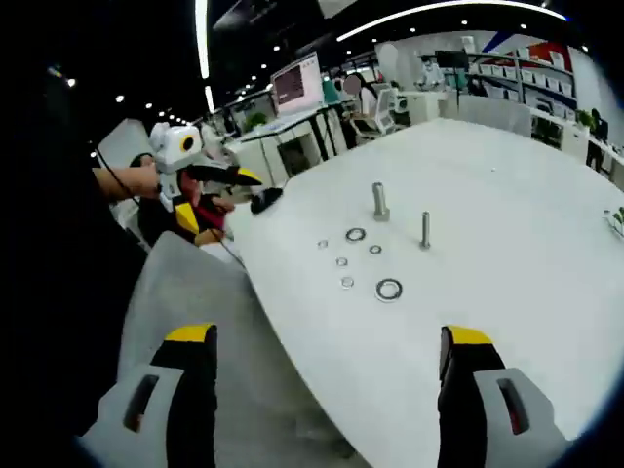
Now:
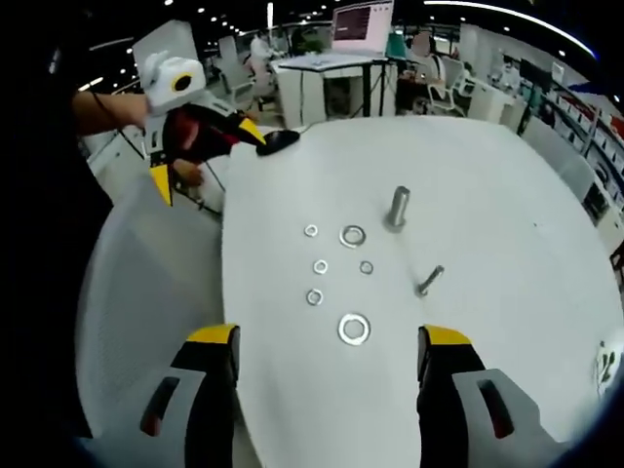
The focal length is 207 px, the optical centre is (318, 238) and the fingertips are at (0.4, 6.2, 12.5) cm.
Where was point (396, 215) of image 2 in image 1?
[380, 207]
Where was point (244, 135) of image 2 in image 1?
[245, 179]
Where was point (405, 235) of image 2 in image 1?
[393, 218]
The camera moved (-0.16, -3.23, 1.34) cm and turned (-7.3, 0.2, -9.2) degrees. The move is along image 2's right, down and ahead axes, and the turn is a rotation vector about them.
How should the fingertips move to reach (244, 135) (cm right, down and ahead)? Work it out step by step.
Match in image 1: (245, 179)
Lens distortion: too large to triangulate
Depth by eye ≈ 23.9 cm
Right of the camera ≈ -10.0 cm
Down from the camera ≈ -13.9 cm
From the fingertips = (right, down, depth) - fingertips = (-10.0, -13.9, 23.9) - (0.4, 6.2, 12.5) = (-10.4, -20.1, 11.4) cm
Is that point where the fingertips would close? no
